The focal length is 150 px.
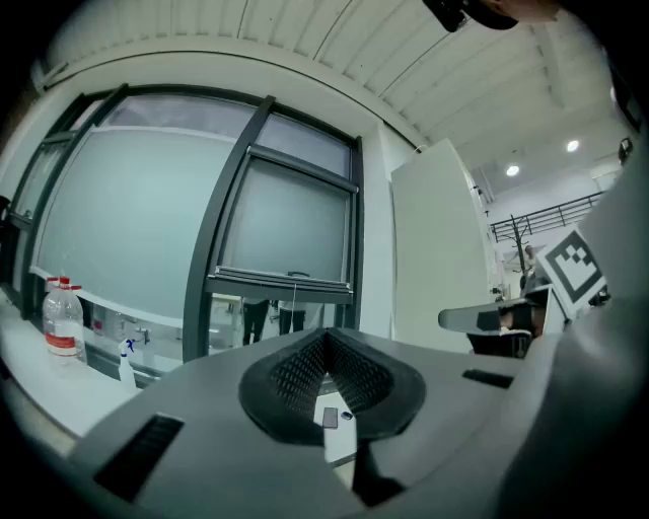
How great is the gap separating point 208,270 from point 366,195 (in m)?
1.156

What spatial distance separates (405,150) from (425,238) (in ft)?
4.112

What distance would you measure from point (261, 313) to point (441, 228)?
1.041 m

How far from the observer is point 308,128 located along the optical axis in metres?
1.258

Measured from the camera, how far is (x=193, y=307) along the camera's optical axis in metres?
0.537

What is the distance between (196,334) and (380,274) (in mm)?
994

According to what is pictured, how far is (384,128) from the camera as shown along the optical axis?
118.2 centimetres

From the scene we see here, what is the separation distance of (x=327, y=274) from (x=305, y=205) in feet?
1.641

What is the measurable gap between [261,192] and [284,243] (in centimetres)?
37.3

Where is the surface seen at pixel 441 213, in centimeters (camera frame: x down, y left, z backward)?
(-20.7, -53.9, -59.6)

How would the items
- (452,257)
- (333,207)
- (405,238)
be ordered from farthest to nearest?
(333,207), (405,238), (452,257)

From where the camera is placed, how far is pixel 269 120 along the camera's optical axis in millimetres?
1070

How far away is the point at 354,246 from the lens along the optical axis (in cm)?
105.0

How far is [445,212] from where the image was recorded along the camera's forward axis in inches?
22.82

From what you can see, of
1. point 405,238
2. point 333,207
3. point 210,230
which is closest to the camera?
point 210,230

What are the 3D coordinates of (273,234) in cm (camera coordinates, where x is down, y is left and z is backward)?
(-14.0, 31.4, -88.7)

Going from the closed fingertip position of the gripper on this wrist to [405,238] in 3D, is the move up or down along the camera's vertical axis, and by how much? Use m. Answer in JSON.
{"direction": "up", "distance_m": 0.156}

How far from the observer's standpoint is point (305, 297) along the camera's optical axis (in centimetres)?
84.4

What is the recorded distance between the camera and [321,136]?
4.351ft

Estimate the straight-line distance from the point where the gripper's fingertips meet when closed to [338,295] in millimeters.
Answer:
854

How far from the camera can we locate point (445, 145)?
1.890 feet

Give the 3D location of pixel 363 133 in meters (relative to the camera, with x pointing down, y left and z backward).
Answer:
(-1.300, -0.395, -1.308)

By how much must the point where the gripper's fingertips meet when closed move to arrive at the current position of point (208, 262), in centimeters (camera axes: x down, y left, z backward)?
(-3.4, 55.6, -50.5)

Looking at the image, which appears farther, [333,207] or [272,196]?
[333,207]

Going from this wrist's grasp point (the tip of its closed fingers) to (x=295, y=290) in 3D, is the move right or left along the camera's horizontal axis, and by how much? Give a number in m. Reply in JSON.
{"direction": "left", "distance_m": 0.173}

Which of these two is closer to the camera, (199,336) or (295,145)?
(199,336)
